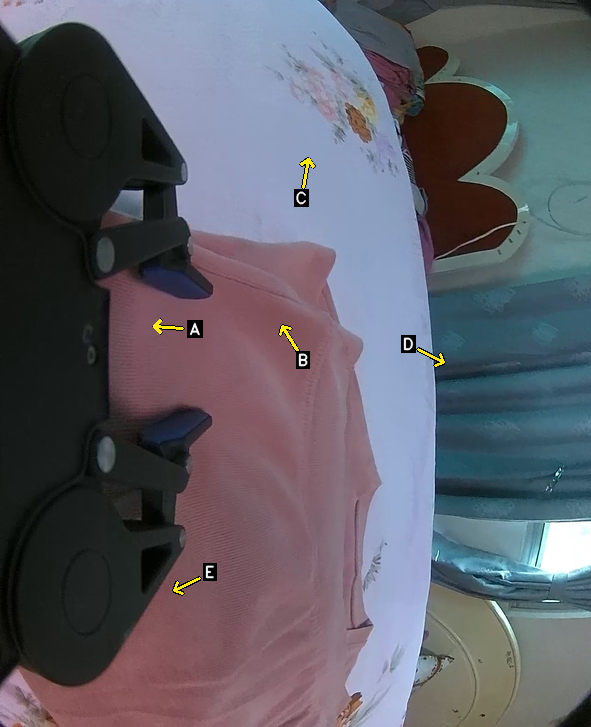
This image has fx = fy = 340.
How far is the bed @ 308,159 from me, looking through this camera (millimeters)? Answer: 252 millimetres
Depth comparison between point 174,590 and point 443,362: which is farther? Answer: point 443,362
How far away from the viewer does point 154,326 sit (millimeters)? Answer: 139 millimetres
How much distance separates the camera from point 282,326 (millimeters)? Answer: 184 millimetres
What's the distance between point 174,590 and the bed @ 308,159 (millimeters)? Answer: 312 millimetres
